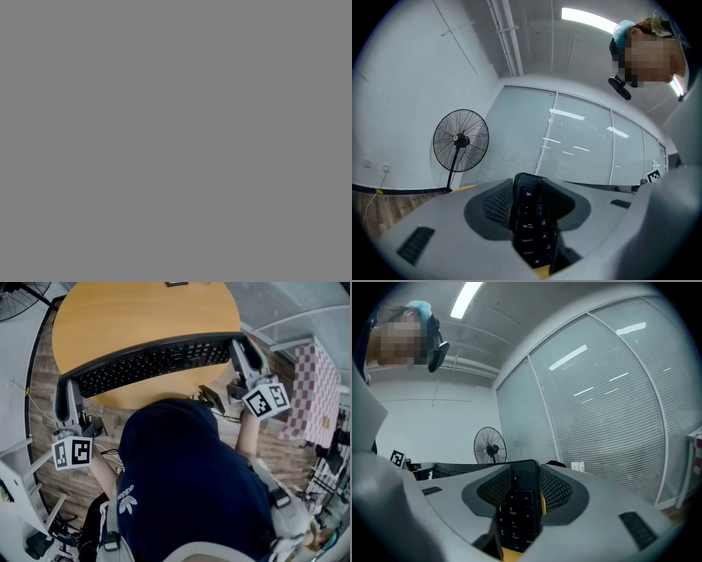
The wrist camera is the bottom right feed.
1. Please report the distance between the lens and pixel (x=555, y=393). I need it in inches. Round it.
29 in
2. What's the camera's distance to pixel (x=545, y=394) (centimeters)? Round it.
81 cm
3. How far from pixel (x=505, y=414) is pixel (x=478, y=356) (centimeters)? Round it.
169 cm
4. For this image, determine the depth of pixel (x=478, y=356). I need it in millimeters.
1513 mm
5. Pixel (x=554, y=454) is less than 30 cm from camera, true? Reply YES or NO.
NO
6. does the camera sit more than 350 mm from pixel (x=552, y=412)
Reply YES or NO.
YES
